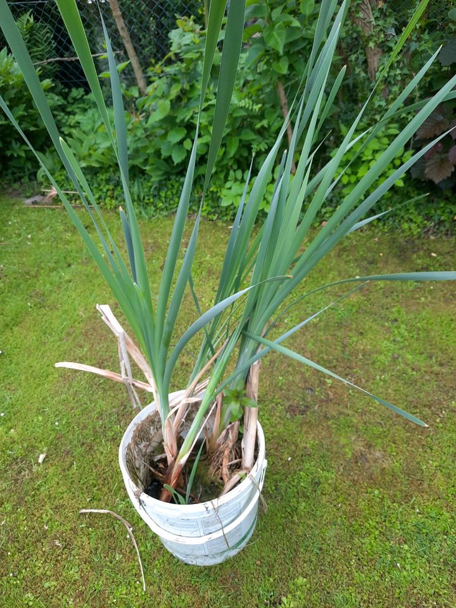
how far between the long green leaf seen at (334, 375) and the white plastic bucket seen at (202, 519)
Somewhere around 0.44m.

The white plastic bucket seen at (202, 519) — depth?
That's 1.10m.

Tell me the distance from the viewpoint to the long green leaf seen at (334, 375).
Depth: 0.88m.

Estimate how far from the lens the broken branch on grass seen at (128, 530) is.
Its depth is about 1.41m.

distance from camera to pixel (448, 329)?
1.82m.

Less than 1.2m between the lens and pixel (425, 336)? Return a boolean.
False

